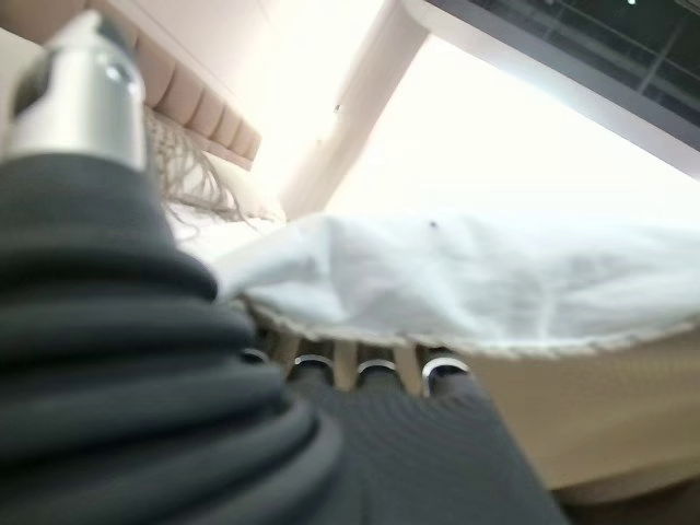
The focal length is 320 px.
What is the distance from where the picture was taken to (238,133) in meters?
1.794

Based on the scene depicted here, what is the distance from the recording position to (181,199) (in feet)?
3.290

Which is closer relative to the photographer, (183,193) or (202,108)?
(183,193)

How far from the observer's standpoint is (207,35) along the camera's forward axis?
140.7cm

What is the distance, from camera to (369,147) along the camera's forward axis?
3107 millimetres

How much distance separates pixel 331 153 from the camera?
10.076ft

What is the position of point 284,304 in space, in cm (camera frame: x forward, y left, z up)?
(10.7, 1.3, -1.3)

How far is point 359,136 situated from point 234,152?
62.29 inches

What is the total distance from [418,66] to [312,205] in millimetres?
1547

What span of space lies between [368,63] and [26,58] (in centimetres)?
277.6

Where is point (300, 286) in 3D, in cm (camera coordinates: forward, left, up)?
(11.0, 0.8, -0.7)

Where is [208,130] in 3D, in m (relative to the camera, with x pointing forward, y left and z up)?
(1.544, 0.545, 0.641)

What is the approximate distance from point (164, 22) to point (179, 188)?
0.722 m

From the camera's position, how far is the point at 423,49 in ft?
9.510

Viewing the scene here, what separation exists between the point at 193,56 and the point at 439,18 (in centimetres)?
245.0

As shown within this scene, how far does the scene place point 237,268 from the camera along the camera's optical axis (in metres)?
0.103

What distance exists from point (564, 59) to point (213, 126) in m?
2.943

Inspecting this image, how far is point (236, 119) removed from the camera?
1.709 m

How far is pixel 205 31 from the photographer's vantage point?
1389 mm
